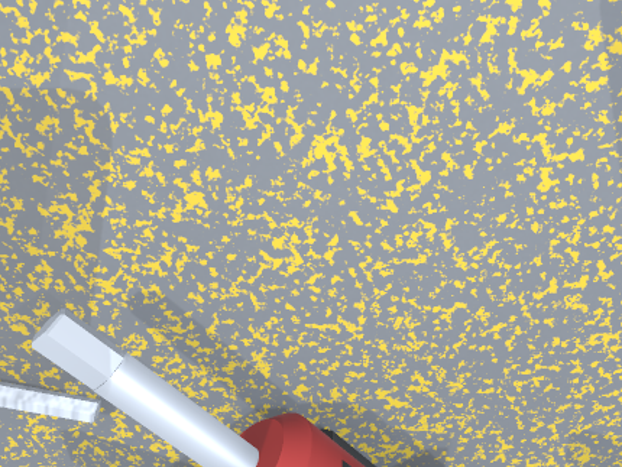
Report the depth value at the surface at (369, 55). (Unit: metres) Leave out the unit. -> 0.074
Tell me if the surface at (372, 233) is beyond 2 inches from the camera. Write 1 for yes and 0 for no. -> 1
